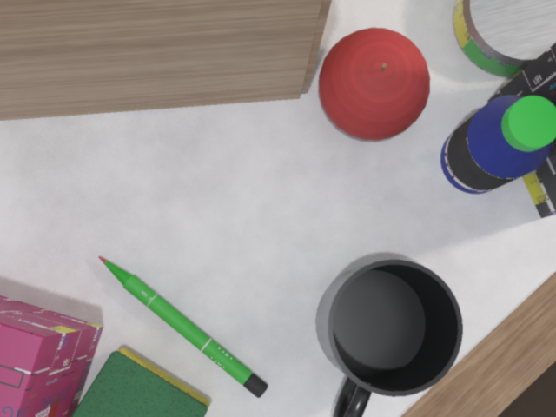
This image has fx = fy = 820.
### Which is closer: point (210, 115), the bottle at pixel (499, 143)?
bottle at pixel (499, 143)

### Which is closer: the marker at pixel (188, 330), point (89, 37)?
point (89, 37)

### Between point (210, 115) and the marker at pixel (188, 330), what's the distance? Measure in cm.
15.3

### I'd like the distance from the camera to point (92, 186). Measure in cm.
57.7

### What depth would a depth sensor at the camera report for point (78, 367)? Measure in cm.
51.9

### Estimate the camera's range to point (267, 372). Measure in cm.
56.6

### Please tell me the depth of point (512, 54) as seen from the camera. Measure in cm.
56.1

